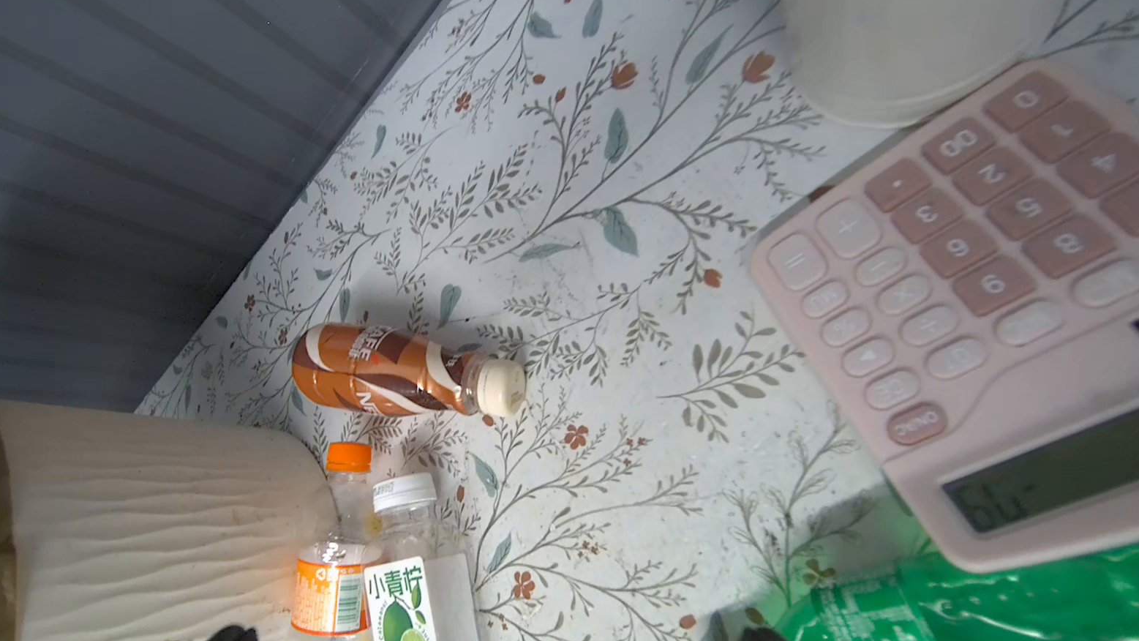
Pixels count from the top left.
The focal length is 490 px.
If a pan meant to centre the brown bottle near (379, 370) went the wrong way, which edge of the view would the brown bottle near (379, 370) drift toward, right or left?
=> left
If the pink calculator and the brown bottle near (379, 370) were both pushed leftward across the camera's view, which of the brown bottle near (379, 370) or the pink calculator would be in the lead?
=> the brown bottle
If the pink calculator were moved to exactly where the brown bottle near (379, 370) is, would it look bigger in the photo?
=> no
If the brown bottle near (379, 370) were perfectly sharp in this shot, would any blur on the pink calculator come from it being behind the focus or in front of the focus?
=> in front of the focus
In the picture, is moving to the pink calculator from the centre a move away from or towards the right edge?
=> towards
